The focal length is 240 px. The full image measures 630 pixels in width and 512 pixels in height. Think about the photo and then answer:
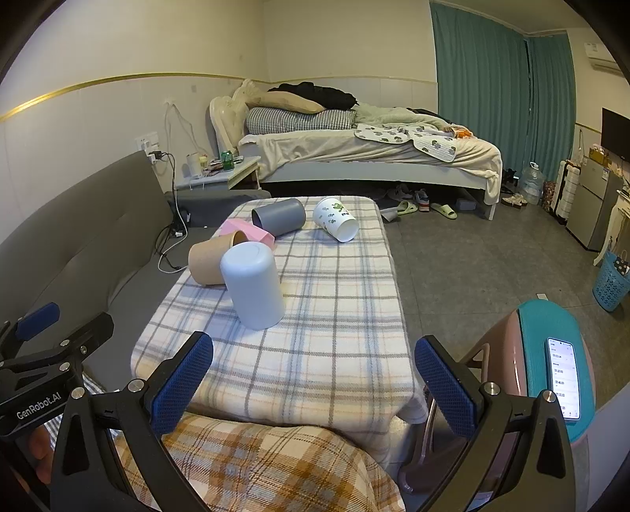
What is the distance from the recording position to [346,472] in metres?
0.158

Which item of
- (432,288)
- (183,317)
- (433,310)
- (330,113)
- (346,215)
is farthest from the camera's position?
(330,113)

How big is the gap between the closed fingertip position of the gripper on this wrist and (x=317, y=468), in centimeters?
13.9

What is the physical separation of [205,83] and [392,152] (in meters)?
1.459

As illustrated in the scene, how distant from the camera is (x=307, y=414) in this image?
0.220 m

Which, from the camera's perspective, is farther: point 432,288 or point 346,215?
point 432,288

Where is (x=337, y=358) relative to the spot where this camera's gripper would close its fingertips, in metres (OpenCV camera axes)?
(0.026, 0.075, 0.146)

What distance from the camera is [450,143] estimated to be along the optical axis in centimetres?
132.8

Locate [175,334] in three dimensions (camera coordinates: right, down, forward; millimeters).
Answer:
(-210, 105, 313)

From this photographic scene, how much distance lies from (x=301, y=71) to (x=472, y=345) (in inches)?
125.78

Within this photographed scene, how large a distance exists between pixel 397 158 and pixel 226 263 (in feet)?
5.022

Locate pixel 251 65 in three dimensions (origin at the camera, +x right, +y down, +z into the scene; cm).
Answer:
(-68.1, -214.3, 189.3)

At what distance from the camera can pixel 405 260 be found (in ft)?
4.142

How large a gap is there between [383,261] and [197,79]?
1778 mm

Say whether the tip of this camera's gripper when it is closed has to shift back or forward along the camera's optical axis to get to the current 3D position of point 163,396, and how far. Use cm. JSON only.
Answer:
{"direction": "back", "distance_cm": 6.8}

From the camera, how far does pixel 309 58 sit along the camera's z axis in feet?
7.168

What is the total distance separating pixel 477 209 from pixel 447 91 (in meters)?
1.791

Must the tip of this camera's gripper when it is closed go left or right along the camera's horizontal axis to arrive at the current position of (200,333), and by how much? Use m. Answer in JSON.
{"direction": "left", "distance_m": 0.054}

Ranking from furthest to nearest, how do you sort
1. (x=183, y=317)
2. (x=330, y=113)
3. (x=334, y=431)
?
(x=330, y=113) → (x=183, y=317) → (x=334, y=431)

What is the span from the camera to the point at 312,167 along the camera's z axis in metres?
1.591

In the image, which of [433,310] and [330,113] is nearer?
[433,310]

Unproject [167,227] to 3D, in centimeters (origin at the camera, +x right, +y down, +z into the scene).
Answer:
(-70.1, -18.0, 100.1)

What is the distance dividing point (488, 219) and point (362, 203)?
63.17 inches

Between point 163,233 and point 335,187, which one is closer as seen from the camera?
point 163,233

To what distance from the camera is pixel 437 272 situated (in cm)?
115.5

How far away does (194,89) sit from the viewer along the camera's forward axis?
118.3 centimetres

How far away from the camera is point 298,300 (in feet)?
1.190
